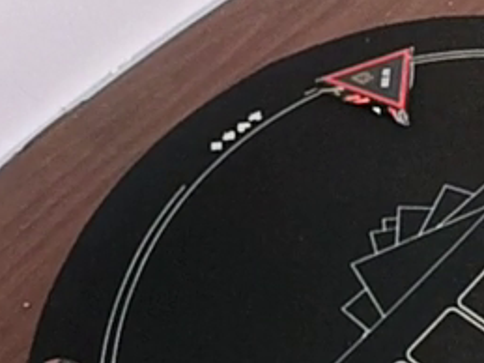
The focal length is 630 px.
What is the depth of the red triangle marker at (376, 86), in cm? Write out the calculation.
Real span ≈ 4.6 cm
Edge pixels: (335, 86), (410, 86)
Apparent span = 410 - 335 = 75 px
Distance from the camera = focal length · real span / apparent span = 630 · 4.6 / 75 = 38.6 cm
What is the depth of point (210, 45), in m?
0.460
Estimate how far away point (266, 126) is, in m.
0.382
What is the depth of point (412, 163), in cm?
33.7
